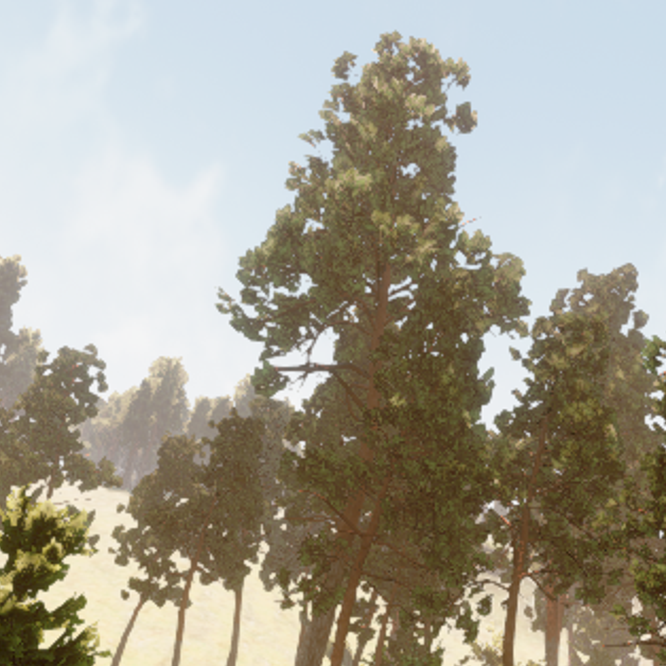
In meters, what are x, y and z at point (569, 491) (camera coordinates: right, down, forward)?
(12.32, 8.19, 33.04)

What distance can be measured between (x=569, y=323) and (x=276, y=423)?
39082 millimetres

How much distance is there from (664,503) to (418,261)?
19.2 metres

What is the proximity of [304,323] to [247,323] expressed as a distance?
564cm

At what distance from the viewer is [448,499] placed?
111 feet

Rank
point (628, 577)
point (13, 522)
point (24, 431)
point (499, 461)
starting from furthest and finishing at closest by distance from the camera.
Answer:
point (24, 431) → point (628, 577) → point (499, 461) → point (13, 522)

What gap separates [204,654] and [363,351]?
4147 centimetres

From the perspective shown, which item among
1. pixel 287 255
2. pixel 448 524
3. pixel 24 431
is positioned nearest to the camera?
pixel 448 524

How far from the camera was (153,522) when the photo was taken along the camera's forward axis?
52.1m

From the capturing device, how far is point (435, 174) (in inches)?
2076

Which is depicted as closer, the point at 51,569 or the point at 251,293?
the point at 51,569

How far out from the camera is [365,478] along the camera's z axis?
37146 mm

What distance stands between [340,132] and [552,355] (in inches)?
914

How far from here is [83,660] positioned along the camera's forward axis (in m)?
18.9

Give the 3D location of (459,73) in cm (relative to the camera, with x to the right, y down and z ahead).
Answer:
(1037, -1978, 5665)

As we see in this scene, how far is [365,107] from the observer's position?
50.3 metres

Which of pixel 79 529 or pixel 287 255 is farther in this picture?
pixel 287 255

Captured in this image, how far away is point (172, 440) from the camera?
6705 cm

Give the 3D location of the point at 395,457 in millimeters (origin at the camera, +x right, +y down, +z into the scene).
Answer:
(3331, 6513, 34493)

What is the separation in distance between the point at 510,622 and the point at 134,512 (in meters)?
42.5

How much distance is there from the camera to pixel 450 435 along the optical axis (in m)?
34.6

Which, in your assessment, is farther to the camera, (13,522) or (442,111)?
(442,111)

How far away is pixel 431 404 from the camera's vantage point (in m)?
35.3
